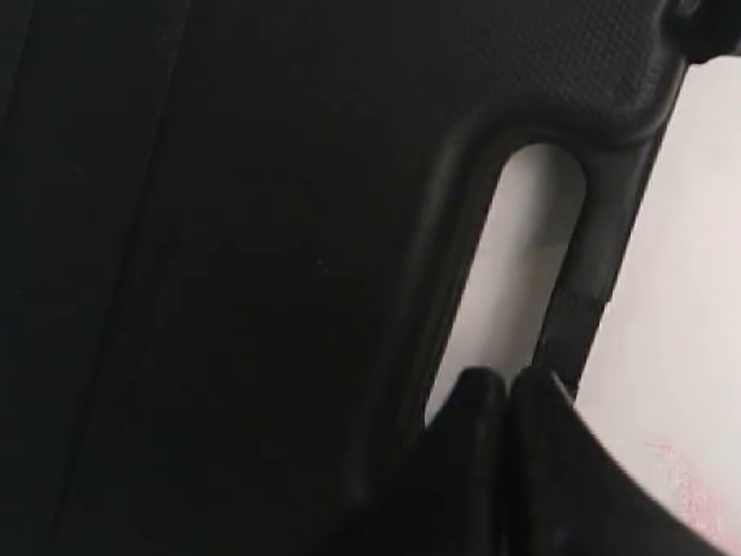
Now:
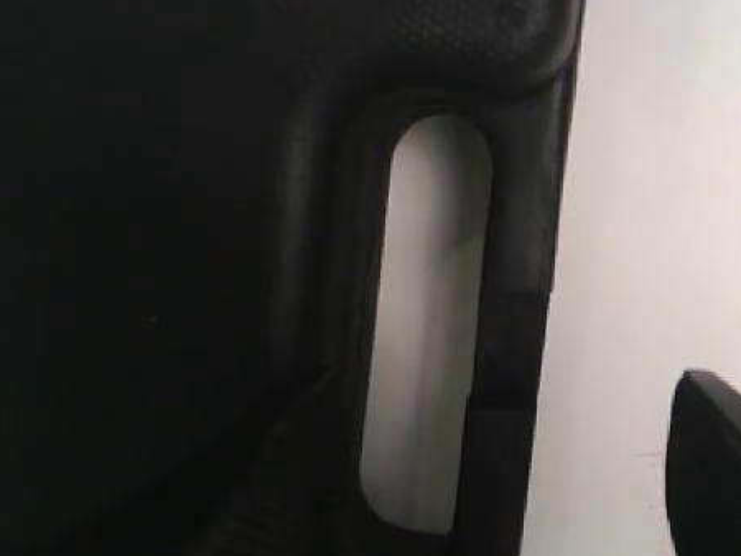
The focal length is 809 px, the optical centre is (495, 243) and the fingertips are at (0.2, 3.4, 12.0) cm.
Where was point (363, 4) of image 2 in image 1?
[518, 60]
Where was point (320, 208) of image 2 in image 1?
[450, 202]
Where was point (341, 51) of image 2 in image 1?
[494, 92]
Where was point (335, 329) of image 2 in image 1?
[439, 296]
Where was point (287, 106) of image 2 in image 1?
[445, 123]
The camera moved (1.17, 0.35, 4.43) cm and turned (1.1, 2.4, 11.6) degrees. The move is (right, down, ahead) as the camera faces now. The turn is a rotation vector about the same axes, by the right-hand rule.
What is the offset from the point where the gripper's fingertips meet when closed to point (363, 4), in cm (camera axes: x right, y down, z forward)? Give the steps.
Match in image 1: (518, 60)
Lens distortion: small
Without the rotation = (518, 60) rotated by (-1.1, -2.4, -11.6) degrees = (449, 79)
Disparity in x = 449 - 363 = 86 px
Pixels from centre = 449 - 495 = -46 px
Depth = (focal length * move right - pixels from centre * move ahead) / disparity = (809 * 1.17 - (-46) * 4.43) / 86 = (946.53 - (-203.78)) / 86 = 1150.31 / 86 = 13.4 cm
Right of the camera = (x - centre x) * depth / focal length = (363 - 495) * 13.4 / 809 = -2.2 cm
Down from the camera = (y - centre y) * depth / focal length = (4 - 243) * 13.4 / 809 = -4.0 cm
Offset = (right, down, depth) - fingertips = (-2.2, -4.0, 13.4) - (0.2, 3.4, 12.0) = (-2.4, -7.4, 1.4) cm
Between the fingers? no
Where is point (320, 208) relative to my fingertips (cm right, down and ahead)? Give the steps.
Match in image 1: (450, 202)
Lens distortion: small
Without the rotation = (450, 202) rotated by (-1.1, -2.4, -11.6) degrees = (410, 231)
Disparity in x = 410 - 320 = 90 px
Pixels from centre = 410 - 495 = -85 px
Depth = (focal length * move right - pixels from centre * move ahead) / disparity = (809 * 1.17 - (-85) * 4.43) / 90 = (946.53 - (-376.55)) / 90 = 1323.08 / 90 = 14.7 cm
Right of the camera = (x - centre x) * depth / focal length = (320 - 495) * 14.7 / 809 = -3.2 cm
Down from the camera = (y - centre y) * depth / focal length = (208 - 243) * 14.7 / 809 = -0.6 cm
Offset = (right, down, depth) - fingertips = (-3.2, -0.6, 14.7) - (0.2, 3.4, 12.0) = (-3.4, -4.0, 2.7) cm
Between the fingers? no
